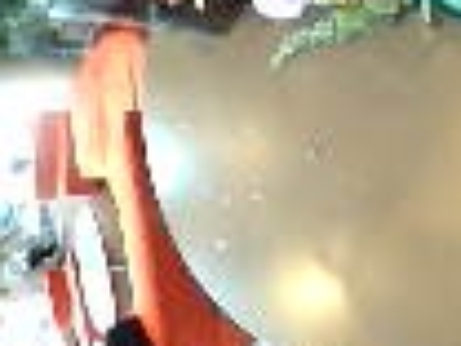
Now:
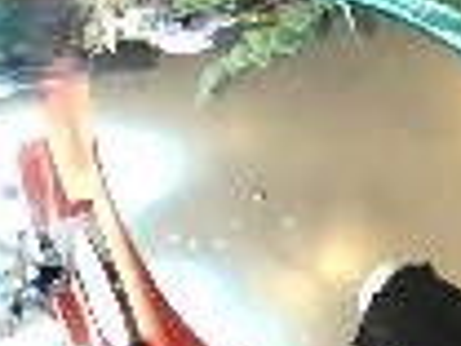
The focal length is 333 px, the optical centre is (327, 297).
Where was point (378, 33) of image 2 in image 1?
[447, 26]
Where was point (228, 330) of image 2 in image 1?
[247, 288]
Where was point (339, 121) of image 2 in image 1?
[402, 93]
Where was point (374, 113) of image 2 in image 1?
[434, 88]
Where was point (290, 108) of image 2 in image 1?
[358, 79]
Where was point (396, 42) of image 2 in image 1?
out of view
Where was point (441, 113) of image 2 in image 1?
out of view
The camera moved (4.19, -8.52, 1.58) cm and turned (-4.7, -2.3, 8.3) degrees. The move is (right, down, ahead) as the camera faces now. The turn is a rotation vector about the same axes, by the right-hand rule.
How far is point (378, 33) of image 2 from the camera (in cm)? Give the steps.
In image 1: (447, 26)
Lens distortion: too large to triangulate
Estimated depth: about 19.6 cm
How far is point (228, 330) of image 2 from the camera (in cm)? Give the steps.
In image 1: (247, 288)
Lens distortion: small
Without the rotation = (247, 288) rotated by (4.7, 2.3, -8.3) degrees = (258, 271)
Disparity in y = 271 - 330 = -59 px
Pixels from centre = 271 - 297 = -26 px
Depth = (focal length * move down - pixels from centre * move ahead) / disparity = (333 * (-8.52) - (-26) * 1.58) / (-59) = (-2837.16 - (-41.08)) / (-59) = -2796.08 / (-59) = 47.4 cm
